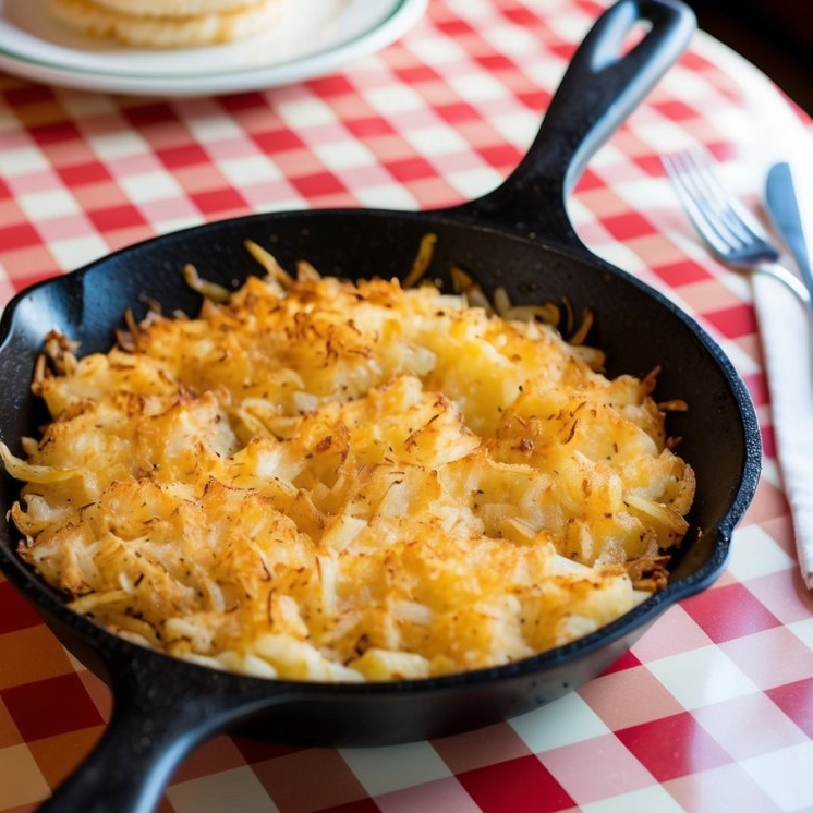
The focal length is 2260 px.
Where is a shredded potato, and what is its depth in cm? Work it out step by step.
Location: (348, 483)
Edges: (3, 462), (692, 488)
Span in pixels = √((692 − 3)² + (488 − 462)²) = 689 px
True span ≈ 20.8 cm
Distance = focal length × true span ÷ span in pixels = 2260 × 20.8 ÷ 689 = 68.2 cm
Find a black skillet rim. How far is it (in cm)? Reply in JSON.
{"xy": [327, 691], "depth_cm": 57.3}
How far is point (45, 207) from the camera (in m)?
0.922
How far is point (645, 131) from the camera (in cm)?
98.8
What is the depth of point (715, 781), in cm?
64.2
